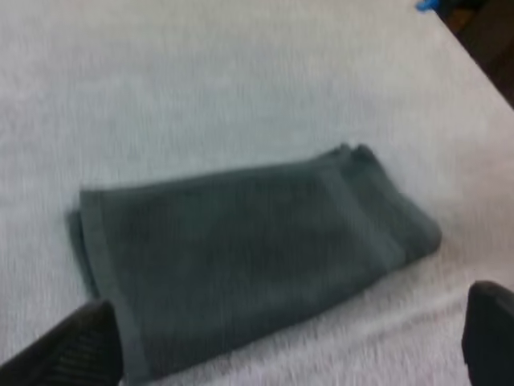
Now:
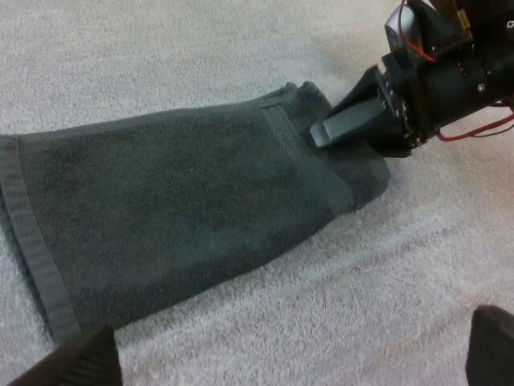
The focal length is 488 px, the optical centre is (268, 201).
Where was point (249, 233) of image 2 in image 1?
[303, 285]
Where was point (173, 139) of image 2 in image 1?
[235, 195]
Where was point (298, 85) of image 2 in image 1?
[351, 146]
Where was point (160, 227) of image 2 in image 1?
[221, 276]
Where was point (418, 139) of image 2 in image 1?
moved
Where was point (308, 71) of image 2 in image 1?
[361, 132]
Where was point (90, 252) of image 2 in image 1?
[159, 298]
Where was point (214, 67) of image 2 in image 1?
[274, 129]
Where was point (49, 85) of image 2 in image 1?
[129, 145]
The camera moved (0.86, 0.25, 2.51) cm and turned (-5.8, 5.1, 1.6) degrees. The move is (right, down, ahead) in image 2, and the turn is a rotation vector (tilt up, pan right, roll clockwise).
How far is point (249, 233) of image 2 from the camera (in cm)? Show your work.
Same point in image 1: (303, 285)
Lens distortion: small
With the camera's turn undone = (303, 285) rotated by (5.8, -5.1, -1.6) degrees = (261, 234)
Parallax in x = 261 - 249 = 12 px
Pixels from centre = 261 - 268 = -7 px
Depth = (focal length · move right - pixels from centre · move ahead) / parallax = (488 · 0.86 - (-7) · 2.51) / 12 = (419.68 - (-17.57)) / 12 = 437.25 / 12 = 36.4 cm
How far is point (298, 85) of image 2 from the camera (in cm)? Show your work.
Same point in image 1: (351, 146)
Lens distortion: small
With the camera's turn undone = (351, 146) rotated by (5.8, -5.1, -1.6) degrees = (306, 94)
Parallax in y = 94 - 85 = 9 px, too small to triangulate
Depth by eye ≈ 46.6 cm
